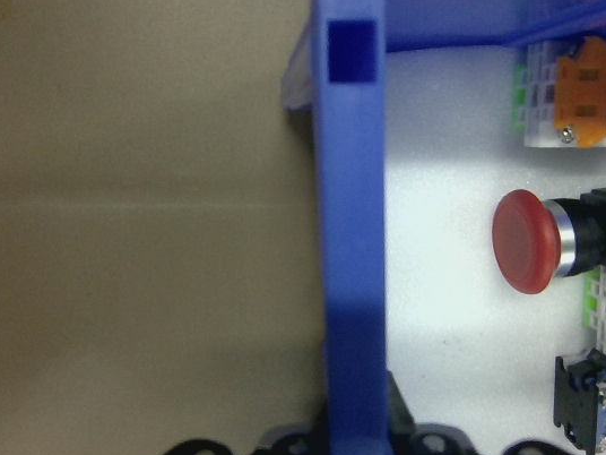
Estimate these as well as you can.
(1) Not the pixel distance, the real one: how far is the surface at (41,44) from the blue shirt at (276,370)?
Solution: This photo doesn't show any blue shirt.
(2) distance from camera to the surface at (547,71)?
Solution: approx. 20.8 cm
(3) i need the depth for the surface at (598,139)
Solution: approx. 20.7 cm
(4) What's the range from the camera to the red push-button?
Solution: approx. 21.2 cm
